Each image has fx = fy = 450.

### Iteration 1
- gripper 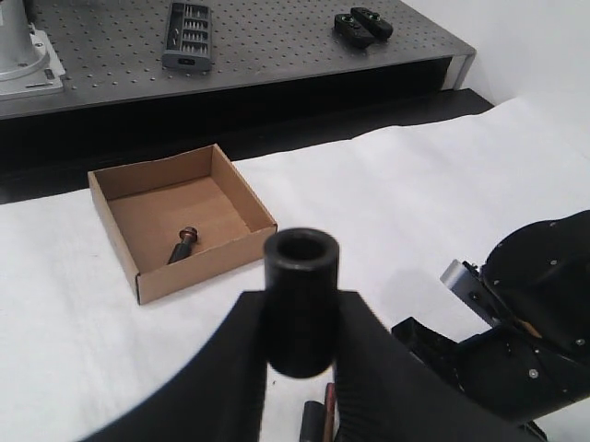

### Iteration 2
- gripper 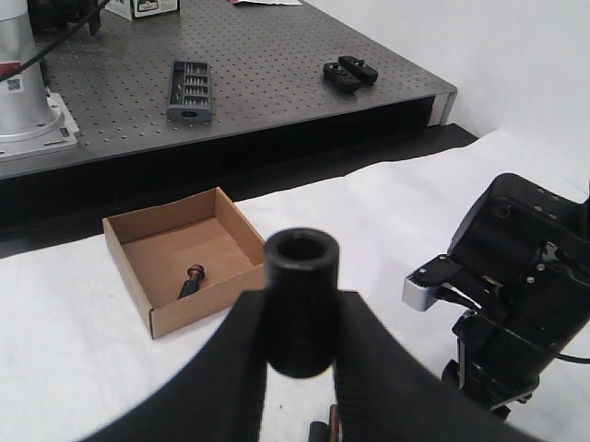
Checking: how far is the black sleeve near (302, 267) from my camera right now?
~10.0 cm

